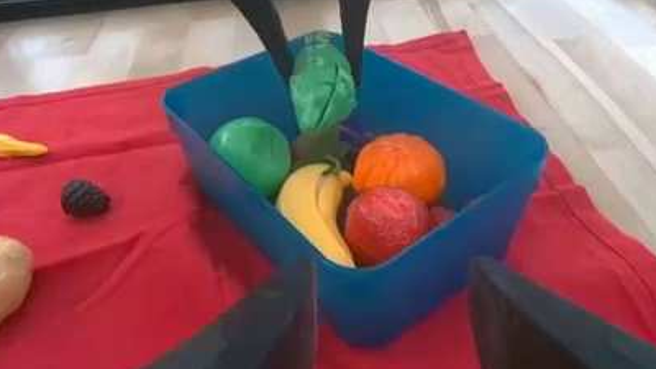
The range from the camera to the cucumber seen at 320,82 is 0.274 m.
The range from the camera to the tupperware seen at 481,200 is 0.222 m.
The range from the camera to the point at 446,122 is 0.299 m.
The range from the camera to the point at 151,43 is 0.531 m.
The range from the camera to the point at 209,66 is 0.478 m.
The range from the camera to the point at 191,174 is 0.355 m.
